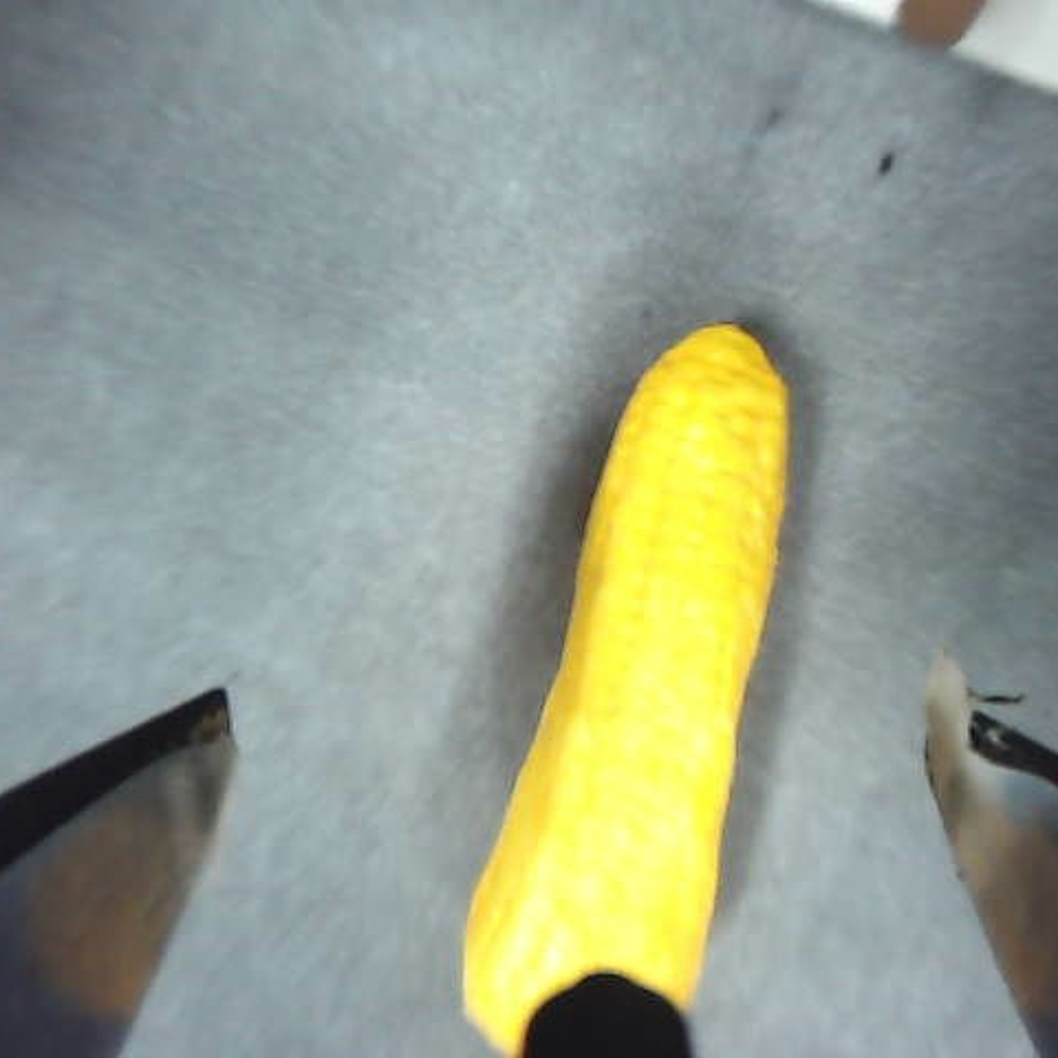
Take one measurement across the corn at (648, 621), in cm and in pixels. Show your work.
Physical span ≈ 11.5 cm
Edges: (578, 977), (708, 326)
Span in the image = √((708 - 578)² + (977 - 326)²) = 664 px
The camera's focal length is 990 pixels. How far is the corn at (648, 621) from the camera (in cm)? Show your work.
Distance = focal length · physical span / span in the image = 990 · 11.5 / 664 = 17.1 cm
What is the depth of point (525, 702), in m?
0.206
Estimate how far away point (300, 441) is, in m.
0.209
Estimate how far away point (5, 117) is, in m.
0.213
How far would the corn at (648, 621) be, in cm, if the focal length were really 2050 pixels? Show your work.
Distance = focal length · physical span / span in the image = 2050 · 11.5 / 664 = 35.5 cm
